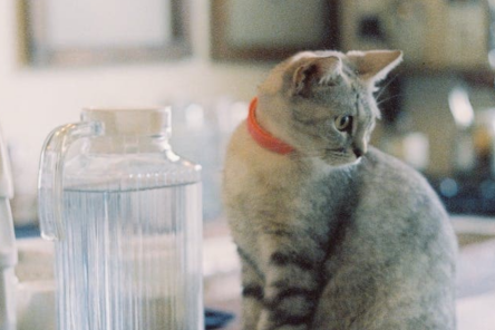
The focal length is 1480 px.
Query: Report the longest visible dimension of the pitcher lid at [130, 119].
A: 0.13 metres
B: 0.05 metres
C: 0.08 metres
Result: C
